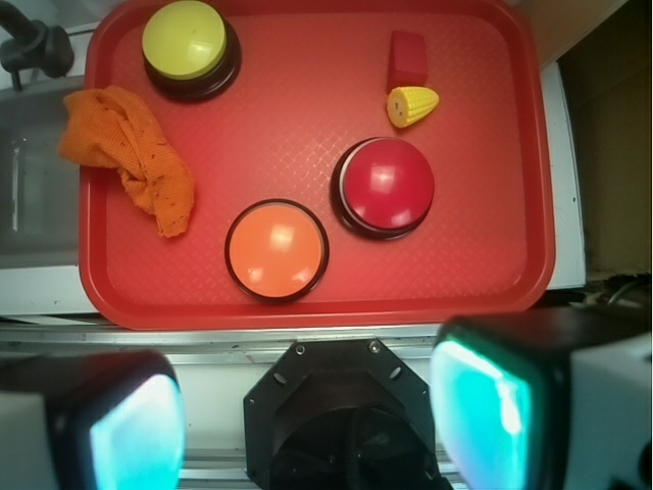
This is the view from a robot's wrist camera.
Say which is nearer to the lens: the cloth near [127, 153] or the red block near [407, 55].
cloth
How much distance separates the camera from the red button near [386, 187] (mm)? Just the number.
257
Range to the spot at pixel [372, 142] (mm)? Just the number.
264
